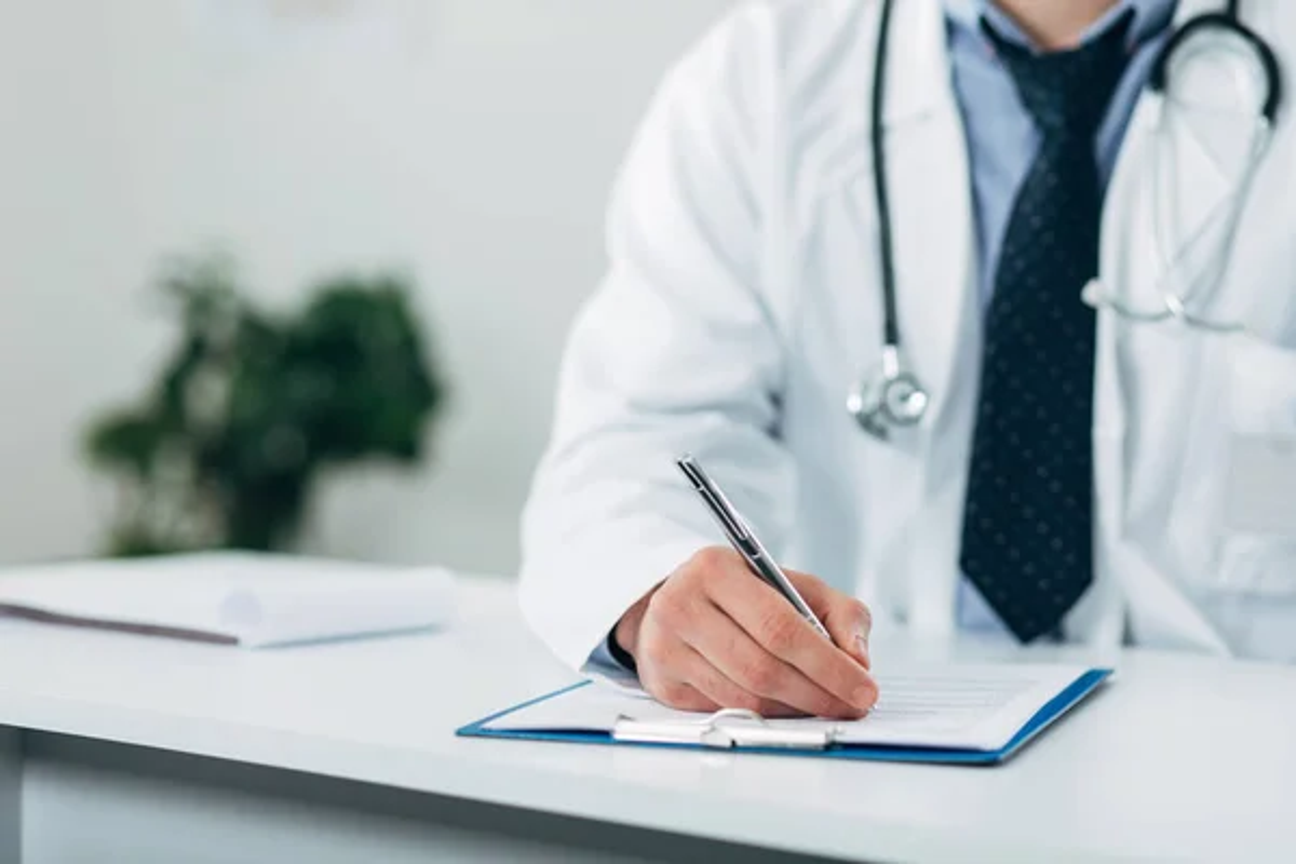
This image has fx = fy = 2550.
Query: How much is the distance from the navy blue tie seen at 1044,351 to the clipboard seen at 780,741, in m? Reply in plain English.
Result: The segment joining the navy blue tie seen at 1044,351 and the clipboard seen at 780,741 has a length of 0.59 metres.
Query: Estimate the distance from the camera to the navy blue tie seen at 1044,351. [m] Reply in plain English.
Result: The navy blue tie seen at 1044,351 appears at a camera distance of 1.73 metres.
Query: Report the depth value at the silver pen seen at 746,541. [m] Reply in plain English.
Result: In camera coordinates, the silver pen seen at 746,541 has a depth of 1.30 metres.
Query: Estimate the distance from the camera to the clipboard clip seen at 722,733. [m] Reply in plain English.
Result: From where the picture was taken, the clipboard clip seen at 722,733 is about 1.22 metres away.
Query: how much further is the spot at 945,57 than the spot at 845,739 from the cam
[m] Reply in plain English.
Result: Relative to the spot at 845,739, the spot at 945,57 is further back by 0.60 metres.
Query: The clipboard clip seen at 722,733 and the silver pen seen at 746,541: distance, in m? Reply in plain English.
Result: distance from the clipboard clip seen at 722,733 to the silver pen seen at 746,541 is roughly 0.12 metres
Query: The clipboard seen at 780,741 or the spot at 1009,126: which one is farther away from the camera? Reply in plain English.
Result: Between the clipboard seen at 780,741 and the spot at 1009,126, the more distant from the lens is the spot at 1009,126.
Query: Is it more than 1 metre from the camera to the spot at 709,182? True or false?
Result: True.
